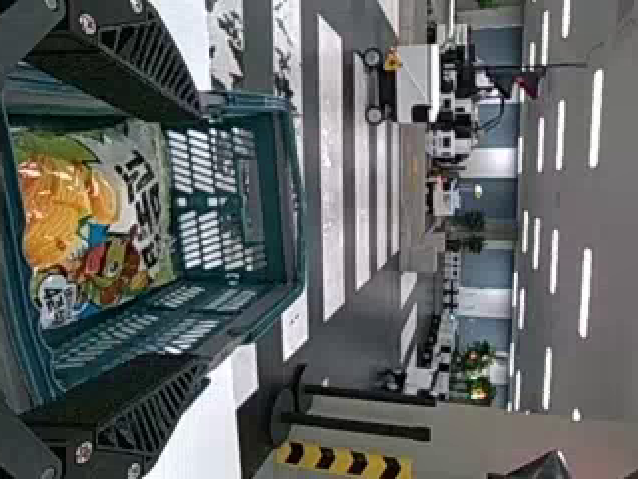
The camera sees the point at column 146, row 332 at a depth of 0.39 m.
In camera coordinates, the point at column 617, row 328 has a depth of 4.43 m.
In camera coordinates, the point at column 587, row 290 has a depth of 5.59 m.
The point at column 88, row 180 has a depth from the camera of 0.34 m.
